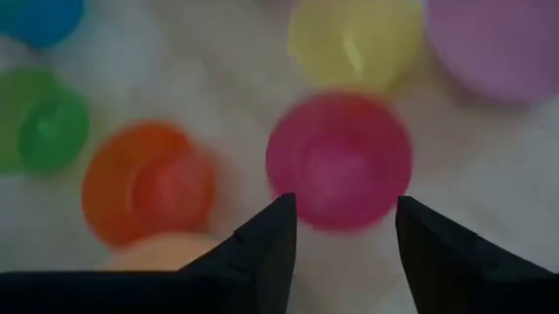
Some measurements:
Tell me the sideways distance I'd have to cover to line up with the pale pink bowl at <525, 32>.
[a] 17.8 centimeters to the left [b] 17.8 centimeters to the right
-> [b]
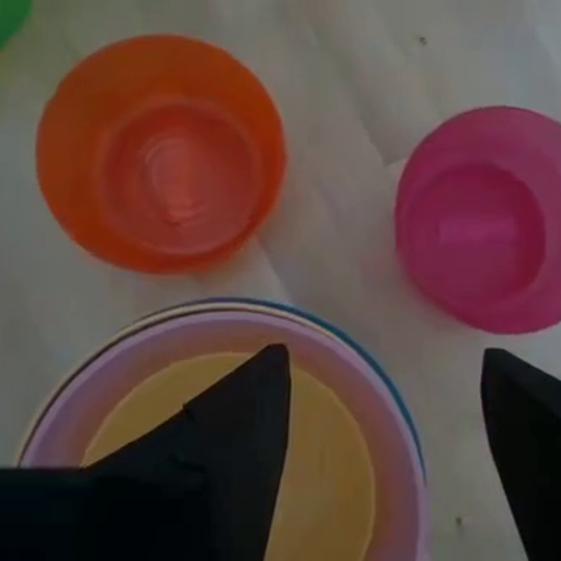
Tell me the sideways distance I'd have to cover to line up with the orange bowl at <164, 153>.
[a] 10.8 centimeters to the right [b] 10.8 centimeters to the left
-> [b]
